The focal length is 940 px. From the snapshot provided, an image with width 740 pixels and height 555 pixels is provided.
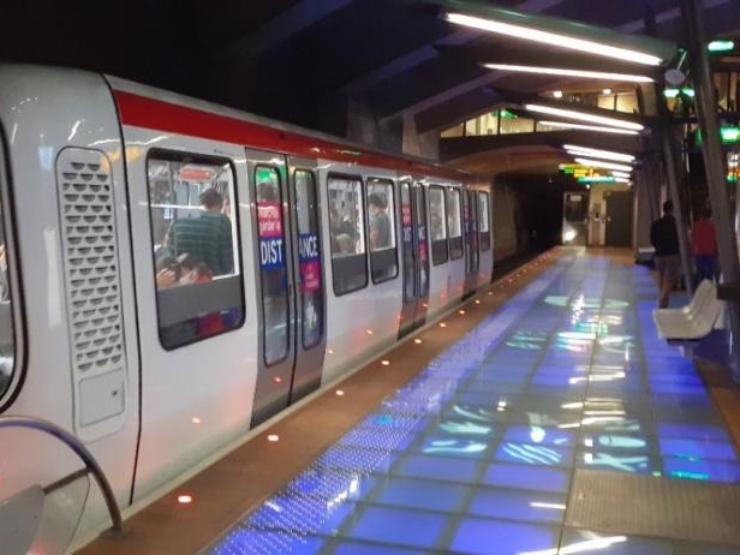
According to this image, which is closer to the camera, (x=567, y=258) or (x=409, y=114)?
(x=409, y=114)

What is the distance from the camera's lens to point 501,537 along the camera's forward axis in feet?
15.0

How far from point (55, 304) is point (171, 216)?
1.30 meters

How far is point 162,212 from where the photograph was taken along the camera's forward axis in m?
5.16

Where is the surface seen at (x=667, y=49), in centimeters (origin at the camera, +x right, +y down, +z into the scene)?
(203, -156, 663)

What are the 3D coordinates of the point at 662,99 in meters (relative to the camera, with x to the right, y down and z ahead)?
(3.58, -2.19, 11.86)

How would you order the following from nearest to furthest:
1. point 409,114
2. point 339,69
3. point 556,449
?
point 556,449
point 339,69
point 409,114

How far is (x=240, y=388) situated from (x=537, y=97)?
759 centimetres

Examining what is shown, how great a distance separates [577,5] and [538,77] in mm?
5049

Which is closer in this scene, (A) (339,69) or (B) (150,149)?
(B) (150,149)

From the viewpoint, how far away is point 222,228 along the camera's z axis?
19.6ft

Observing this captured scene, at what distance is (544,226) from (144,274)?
44.2 metres

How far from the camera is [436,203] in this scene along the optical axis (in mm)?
13235

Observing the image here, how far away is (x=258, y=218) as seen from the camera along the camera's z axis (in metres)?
6.46

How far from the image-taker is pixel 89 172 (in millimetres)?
4356

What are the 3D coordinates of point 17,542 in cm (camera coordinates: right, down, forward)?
(-141, 106, 368)

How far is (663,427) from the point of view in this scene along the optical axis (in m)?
6.88

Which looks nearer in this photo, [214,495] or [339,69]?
[214,495]

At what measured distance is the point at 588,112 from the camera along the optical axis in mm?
11550

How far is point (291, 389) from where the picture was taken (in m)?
7.12

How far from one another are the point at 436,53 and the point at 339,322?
8.63 metres

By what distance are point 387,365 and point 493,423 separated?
7.18ft

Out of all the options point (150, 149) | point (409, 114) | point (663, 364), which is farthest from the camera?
point (409, 114)
